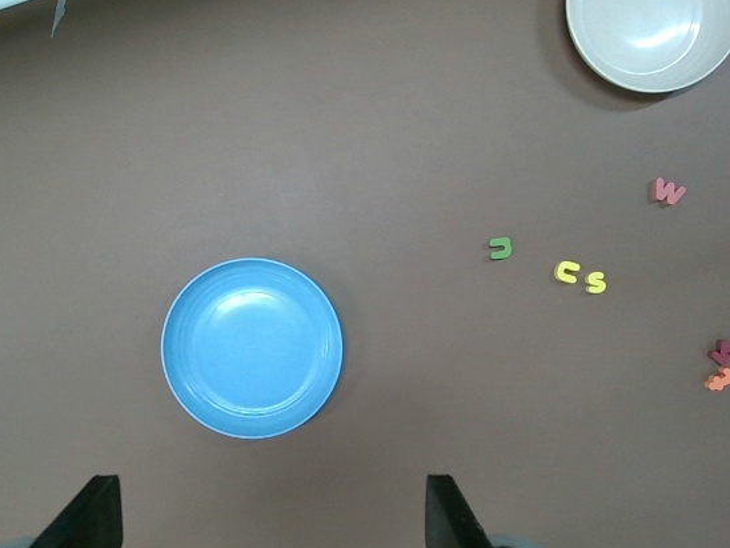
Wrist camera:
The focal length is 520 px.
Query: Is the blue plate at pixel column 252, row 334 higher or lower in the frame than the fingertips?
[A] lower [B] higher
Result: B
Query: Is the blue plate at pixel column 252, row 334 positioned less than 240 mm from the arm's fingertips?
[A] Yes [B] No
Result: B
